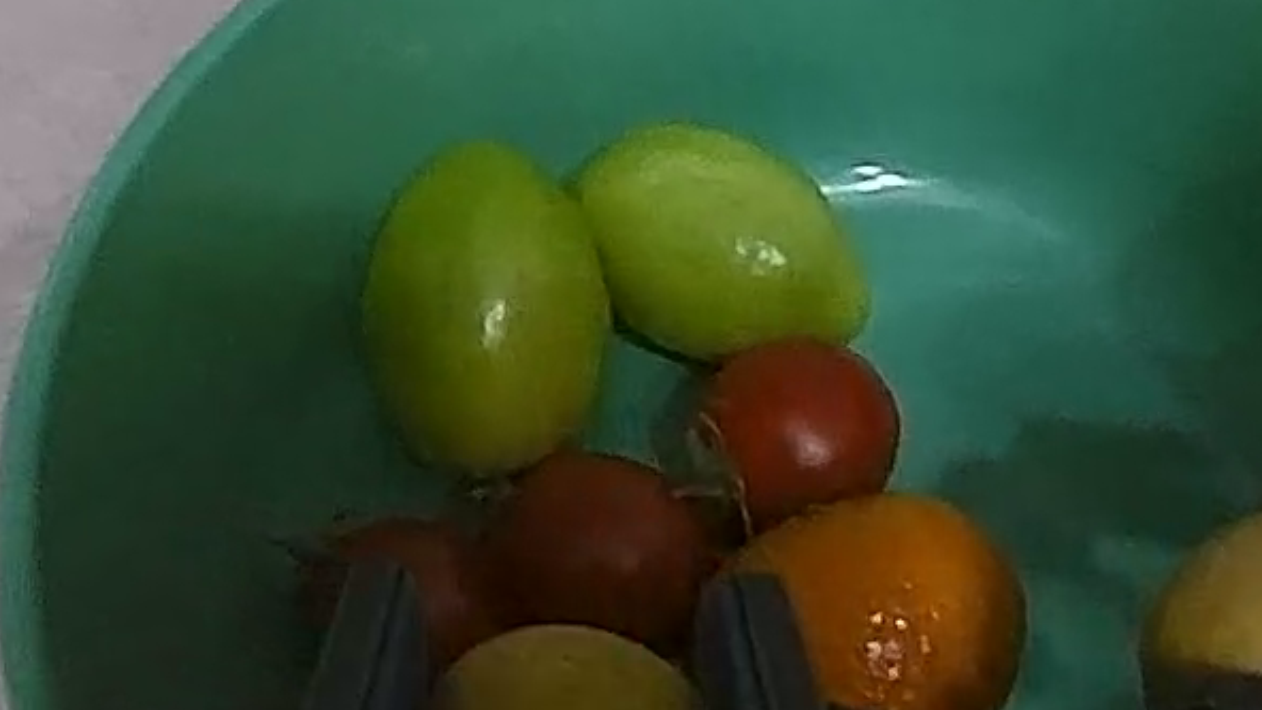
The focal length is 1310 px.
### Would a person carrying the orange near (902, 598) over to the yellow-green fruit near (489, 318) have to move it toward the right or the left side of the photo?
left

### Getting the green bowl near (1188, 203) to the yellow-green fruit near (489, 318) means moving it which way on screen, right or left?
left

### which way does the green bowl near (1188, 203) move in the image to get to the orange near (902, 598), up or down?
down

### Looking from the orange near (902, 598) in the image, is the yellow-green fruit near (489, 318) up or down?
up

